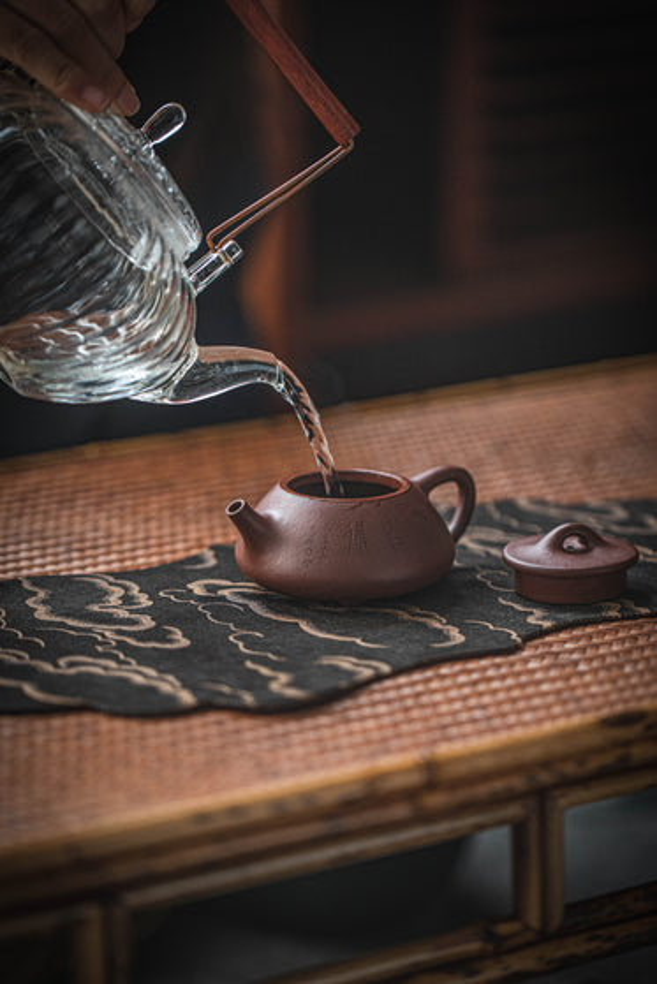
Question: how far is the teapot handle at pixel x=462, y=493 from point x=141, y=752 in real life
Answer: Around 286 mm.

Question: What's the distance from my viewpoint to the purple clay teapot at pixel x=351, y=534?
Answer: Around 894 mm.

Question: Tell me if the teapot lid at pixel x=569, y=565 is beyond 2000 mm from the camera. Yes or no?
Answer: No.

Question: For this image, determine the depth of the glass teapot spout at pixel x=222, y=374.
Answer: Around 902 mm.

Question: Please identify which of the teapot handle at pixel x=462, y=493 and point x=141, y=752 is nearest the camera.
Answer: Point x=141, y=752.

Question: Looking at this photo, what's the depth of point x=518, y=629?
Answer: Around 883 mm.

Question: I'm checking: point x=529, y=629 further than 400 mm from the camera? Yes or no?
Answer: Yes.

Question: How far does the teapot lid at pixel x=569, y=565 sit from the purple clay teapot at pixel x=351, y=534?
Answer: Around 122 mm.

